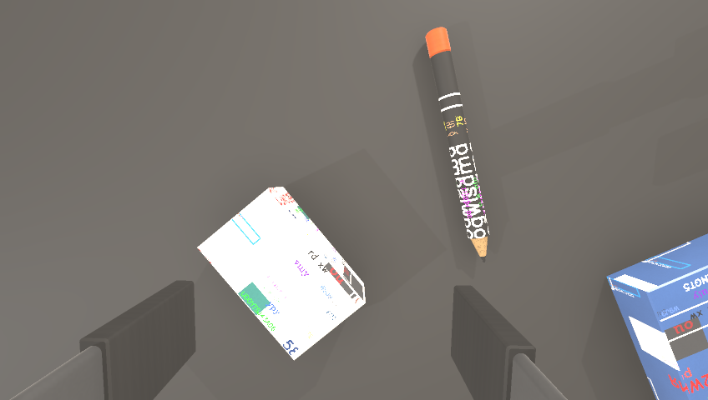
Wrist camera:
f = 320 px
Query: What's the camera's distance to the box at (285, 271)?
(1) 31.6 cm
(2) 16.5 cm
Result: 2
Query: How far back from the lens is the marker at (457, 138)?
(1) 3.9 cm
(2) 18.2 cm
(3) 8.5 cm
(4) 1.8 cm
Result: 2
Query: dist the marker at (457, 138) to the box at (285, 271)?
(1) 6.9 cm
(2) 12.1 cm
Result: 2
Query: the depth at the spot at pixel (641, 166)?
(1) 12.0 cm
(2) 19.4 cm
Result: 2
